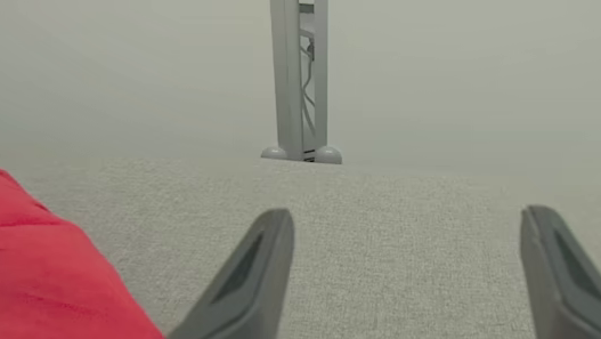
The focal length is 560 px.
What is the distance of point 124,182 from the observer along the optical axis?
455 mm

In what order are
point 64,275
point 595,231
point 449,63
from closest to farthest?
point 64,275 < point 595,231 < point 449,63

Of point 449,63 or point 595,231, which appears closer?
point 595,231

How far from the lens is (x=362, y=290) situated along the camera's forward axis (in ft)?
1.076

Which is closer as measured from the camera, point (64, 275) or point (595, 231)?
point (64, 275)

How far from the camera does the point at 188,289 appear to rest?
1.079 feet

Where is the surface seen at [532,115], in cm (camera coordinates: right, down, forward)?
(32.0, -7.2, 74.2)

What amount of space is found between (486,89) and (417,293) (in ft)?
1.599

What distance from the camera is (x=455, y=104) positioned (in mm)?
757

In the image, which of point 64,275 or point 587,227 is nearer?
point 64,275

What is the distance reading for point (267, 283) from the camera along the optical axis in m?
0.091

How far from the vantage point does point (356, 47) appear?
0.748 meters

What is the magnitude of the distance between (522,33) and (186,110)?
471 millimetres

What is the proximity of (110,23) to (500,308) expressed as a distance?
648 mm

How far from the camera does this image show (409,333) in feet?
0.970

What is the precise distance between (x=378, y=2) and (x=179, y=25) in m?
0.261

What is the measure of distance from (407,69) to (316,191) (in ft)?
1.197

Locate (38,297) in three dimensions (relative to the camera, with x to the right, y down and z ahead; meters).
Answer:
(-0.112, 0.055, 0.270)

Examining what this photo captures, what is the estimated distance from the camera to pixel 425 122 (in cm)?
78.1

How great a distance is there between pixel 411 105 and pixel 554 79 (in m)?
0.199

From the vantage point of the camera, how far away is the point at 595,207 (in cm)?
43.0

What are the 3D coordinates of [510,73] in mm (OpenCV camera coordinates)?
(280, -127, 719)

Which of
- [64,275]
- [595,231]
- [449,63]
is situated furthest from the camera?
[449,63]
